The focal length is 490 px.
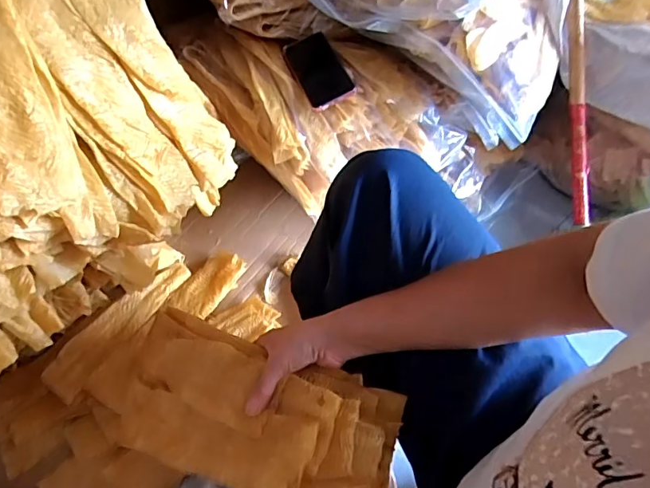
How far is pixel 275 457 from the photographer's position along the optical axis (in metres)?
0.439

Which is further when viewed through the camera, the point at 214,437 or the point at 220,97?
the point at 220,97

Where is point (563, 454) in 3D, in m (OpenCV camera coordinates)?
(0.118, 0.106, 0.251)

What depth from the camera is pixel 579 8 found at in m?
0.804

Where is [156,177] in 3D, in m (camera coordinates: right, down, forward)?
(-0.197, -0.077, 0.557)

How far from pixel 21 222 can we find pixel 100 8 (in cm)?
29.3

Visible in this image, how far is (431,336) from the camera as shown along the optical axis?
0.430 meters

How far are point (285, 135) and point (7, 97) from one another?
0.394 meters

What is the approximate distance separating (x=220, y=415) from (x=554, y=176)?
811mm

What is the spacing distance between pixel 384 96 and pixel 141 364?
0.576 meters

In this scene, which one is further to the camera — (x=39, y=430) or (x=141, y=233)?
(x=39, y=430)

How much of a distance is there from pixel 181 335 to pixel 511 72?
1.951ft

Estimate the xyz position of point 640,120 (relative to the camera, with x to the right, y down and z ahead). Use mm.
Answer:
(477, -187, 792)

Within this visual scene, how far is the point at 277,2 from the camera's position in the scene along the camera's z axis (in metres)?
0.804

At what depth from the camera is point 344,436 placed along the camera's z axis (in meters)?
0.443

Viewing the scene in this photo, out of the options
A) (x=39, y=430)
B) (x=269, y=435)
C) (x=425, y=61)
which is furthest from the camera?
(x=425, y=61)

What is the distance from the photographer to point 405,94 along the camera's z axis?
874 millimetres

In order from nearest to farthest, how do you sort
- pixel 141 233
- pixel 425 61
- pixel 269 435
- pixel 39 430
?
1. pixel 269 435
2. pixel 141 233
3. pixel 39 430
4. pixel 425 61

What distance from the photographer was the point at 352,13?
0.781 m

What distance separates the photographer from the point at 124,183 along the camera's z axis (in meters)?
0.536

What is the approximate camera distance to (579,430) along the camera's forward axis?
0.246m

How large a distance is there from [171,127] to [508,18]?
514 mm

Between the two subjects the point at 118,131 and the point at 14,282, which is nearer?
the point at 14,282
